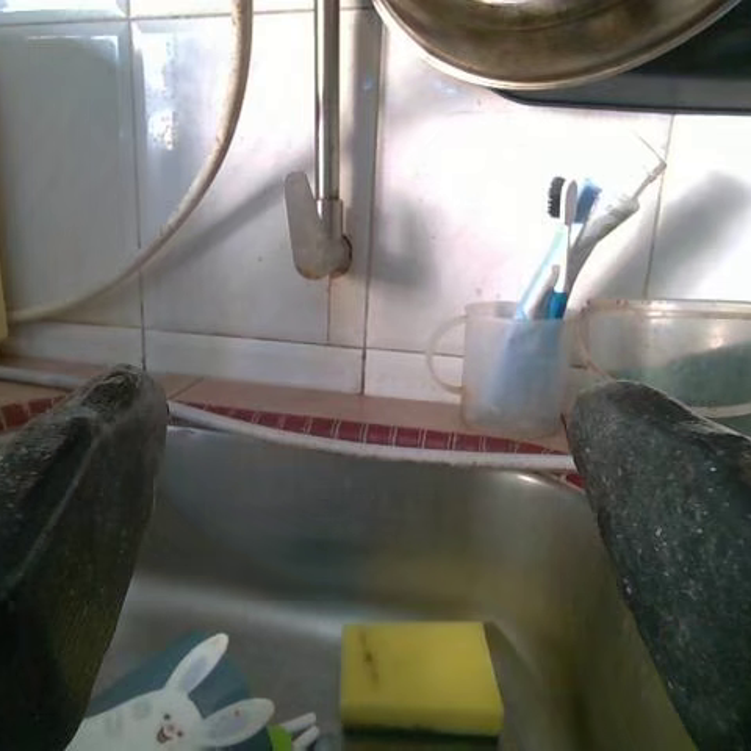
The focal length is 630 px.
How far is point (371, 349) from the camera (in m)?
0.475
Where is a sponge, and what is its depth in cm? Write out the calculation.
Position in the image: (412, 676)
Edge pixels: (342, 674), (495, 680)
Apparent span = sqrt((495 - 342)**2 + (680 - 674)**2) = 153 px
Real span ~ 9.0 cm
Distance from the camera = focal length * real span / apparent span = 630 * 9.0 / 153 = 37.1 cm
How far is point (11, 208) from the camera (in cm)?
52.1
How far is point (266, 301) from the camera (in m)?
0.485
